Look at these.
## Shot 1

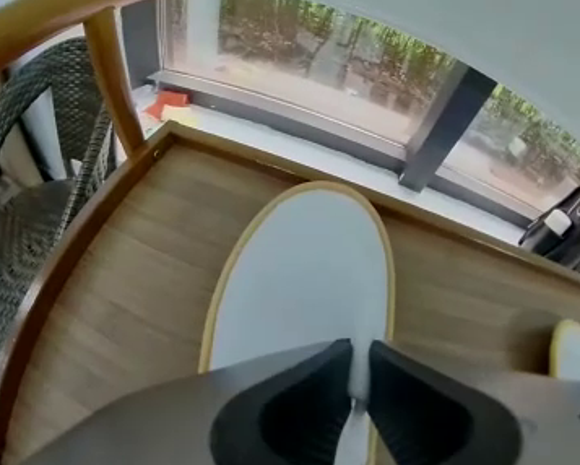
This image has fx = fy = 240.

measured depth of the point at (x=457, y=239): 7 inches
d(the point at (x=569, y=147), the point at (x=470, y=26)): 28 inches
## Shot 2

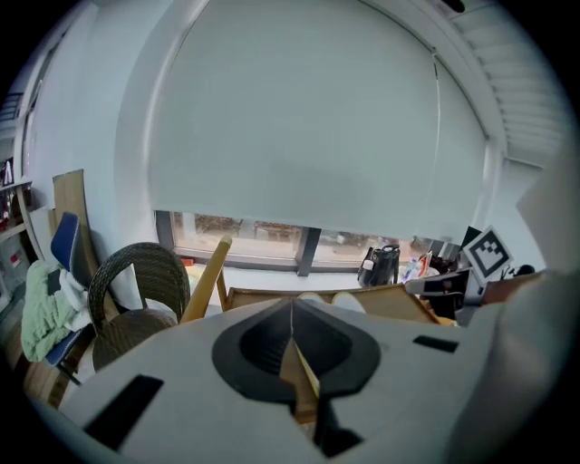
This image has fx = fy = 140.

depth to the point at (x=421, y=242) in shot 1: 7 inches
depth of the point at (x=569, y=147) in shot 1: 19 inches
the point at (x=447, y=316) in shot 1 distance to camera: 6 inches
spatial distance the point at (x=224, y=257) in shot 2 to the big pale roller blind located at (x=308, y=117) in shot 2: 25 inches
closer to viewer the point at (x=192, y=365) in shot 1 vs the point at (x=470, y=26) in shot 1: the point at (x=192, y=365) in shot 1
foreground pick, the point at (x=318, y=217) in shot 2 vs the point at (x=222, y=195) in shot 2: the point at (x=222, y=195) in shot 2
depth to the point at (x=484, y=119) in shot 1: 23 inches
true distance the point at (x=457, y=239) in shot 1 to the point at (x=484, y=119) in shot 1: 29 inches
